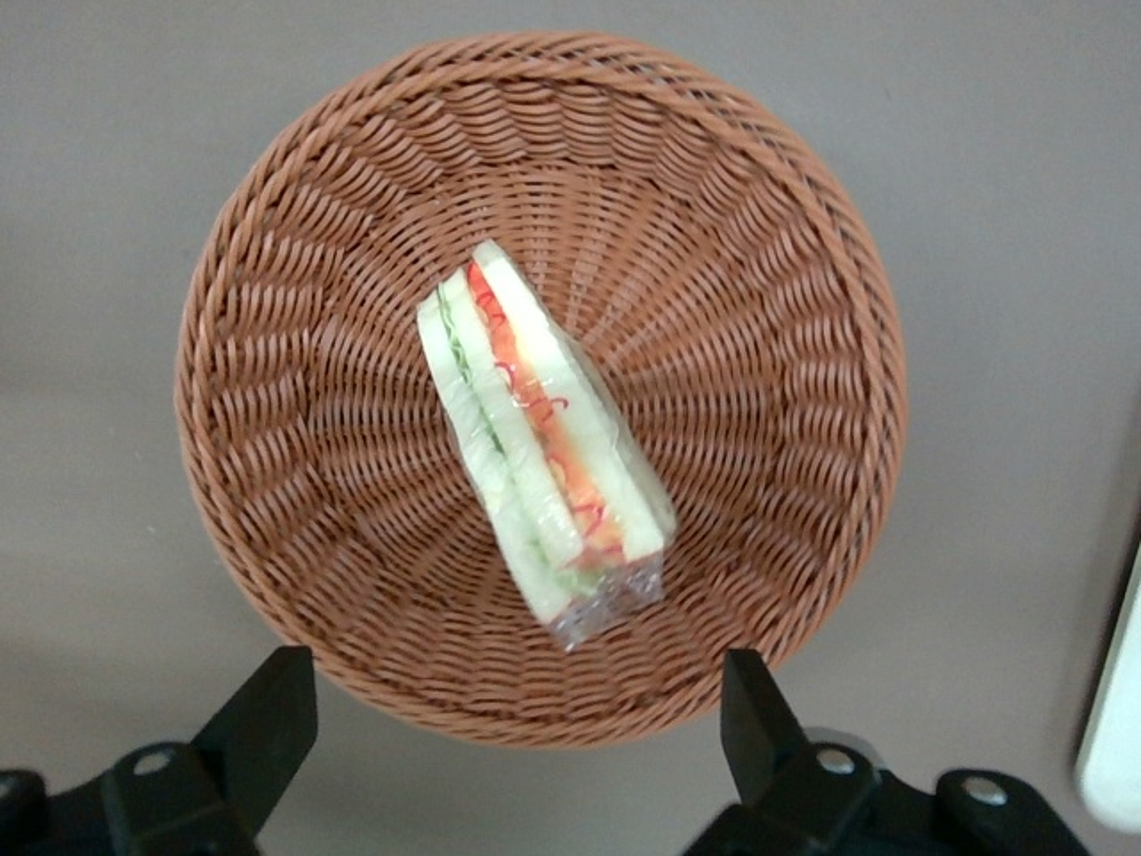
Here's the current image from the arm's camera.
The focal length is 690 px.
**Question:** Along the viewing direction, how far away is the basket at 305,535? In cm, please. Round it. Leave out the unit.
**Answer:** 32

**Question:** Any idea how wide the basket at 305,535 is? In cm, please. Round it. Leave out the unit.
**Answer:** 29

